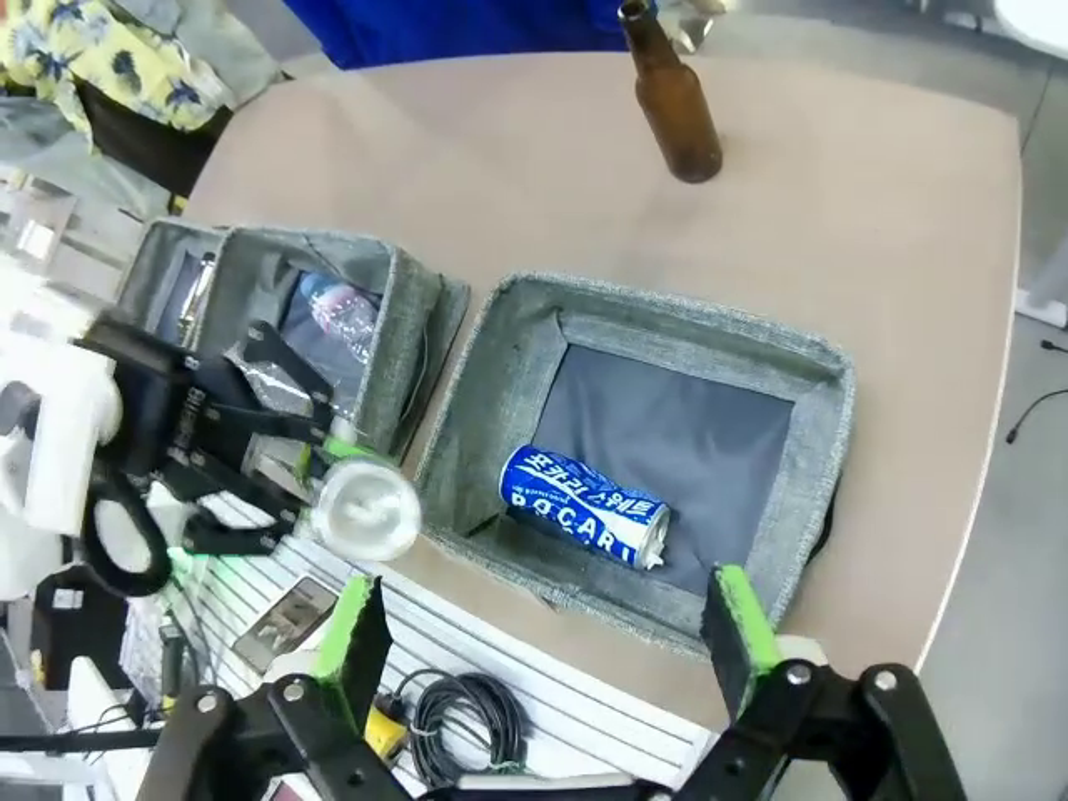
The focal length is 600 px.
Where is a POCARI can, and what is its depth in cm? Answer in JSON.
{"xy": [584, 503], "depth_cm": 43.9}
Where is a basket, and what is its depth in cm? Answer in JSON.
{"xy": [659, 316], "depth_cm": 43.4}
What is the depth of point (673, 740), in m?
0.540
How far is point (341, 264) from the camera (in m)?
0.567
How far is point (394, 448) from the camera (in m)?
0.563
